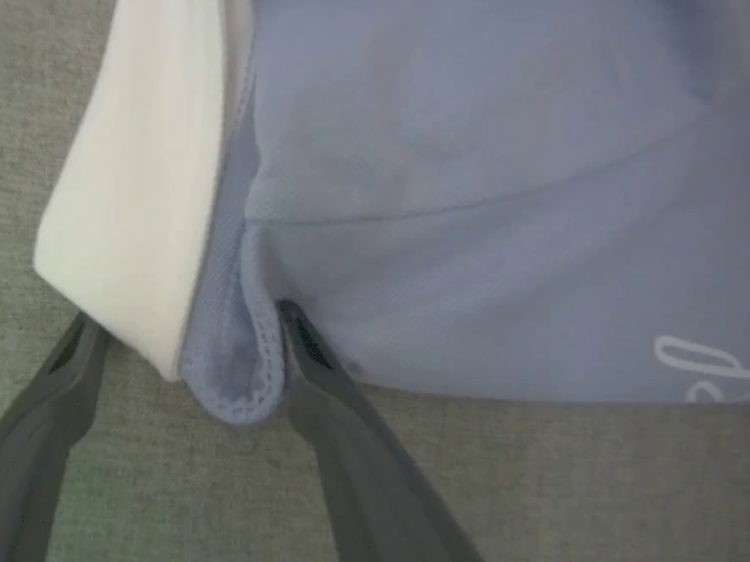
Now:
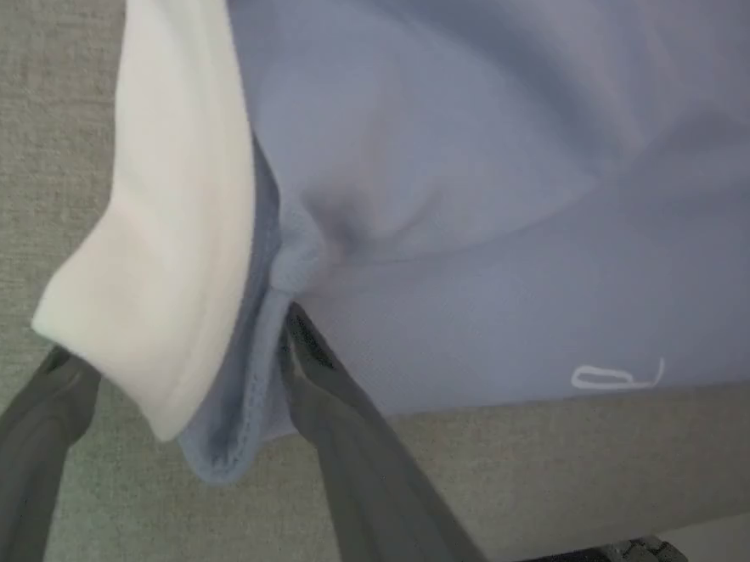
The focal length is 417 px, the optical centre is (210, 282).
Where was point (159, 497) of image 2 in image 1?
out of view
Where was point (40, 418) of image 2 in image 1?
on the gripper
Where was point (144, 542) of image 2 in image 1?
out of view
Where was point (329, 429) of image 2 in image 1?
on the gripper
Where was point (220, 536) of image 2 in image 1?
out of view
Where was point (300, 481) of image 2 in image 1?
out of view
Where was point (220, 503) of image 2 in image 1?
out of view
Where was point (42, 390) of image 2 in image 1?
on the gripper
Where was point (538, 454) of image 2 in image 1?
out of view
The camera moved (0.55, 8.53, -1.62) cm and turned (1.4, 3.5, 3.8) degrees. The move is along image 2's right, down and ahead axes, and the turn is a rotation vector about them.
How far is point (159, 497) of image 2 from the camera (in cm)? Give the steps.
Match in image 1: out of view, so can't triangulate
Depth by eye ≈ 11.3 cm
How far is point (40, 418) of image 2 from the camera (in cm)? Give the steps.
Match in image 1: it moves with the camera, so can't triangulate
Depth by eye ≈ 7.1 cm
